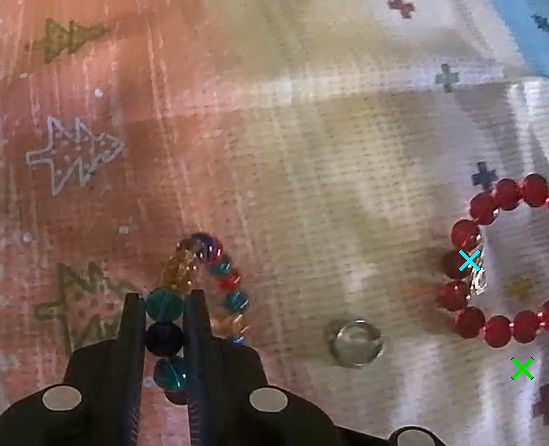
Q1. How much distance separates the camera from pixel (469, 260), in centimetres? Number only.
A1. 20.1

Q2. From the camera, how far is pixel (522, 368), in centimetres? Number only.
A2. 19.5

